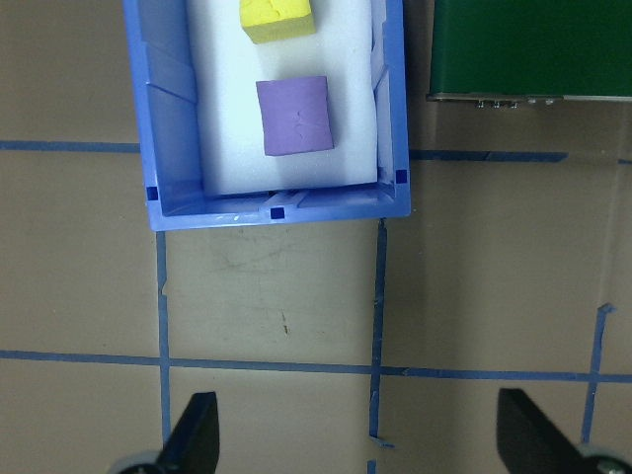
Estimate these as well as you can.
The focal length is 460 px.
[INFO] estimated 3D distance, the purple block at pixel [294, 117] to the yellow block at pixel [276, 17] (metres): 0.08
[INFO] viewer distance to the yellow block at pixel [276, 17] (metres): 0.37
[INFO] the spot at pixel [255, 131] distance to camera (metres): 0.44
